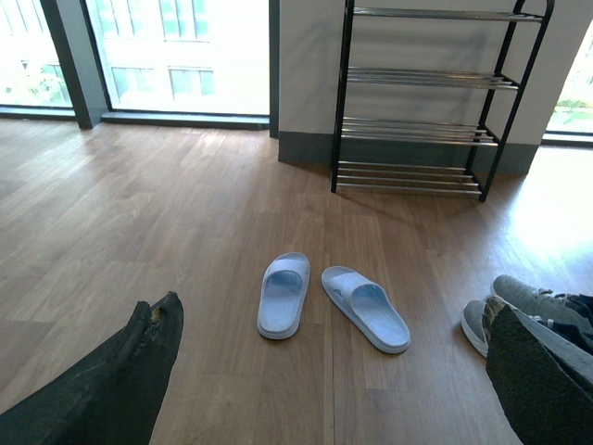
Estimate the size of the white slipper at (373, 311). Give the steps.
True size ~ 23.4 cm
Edge pixels: (331, 267), (407, 347)
Size in pixels = sqrt((407 - 331)**2 + (347 - 267)**2) = 110 px
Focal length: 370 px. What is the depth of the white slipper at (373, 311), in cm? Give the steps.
Depth = focal length * true size / size in pixels = 370 * 23.4 / 110 = 78.7 cm
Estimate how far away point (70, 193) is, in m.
1.169
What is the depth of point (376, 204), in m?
1.104
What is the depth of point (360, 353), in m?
0.675
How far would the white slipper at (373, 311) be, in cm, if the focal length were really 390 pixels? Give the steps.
Depth = focal length * true size / size in pixels = 390 * 23.4 / 110 = 83.0 cm
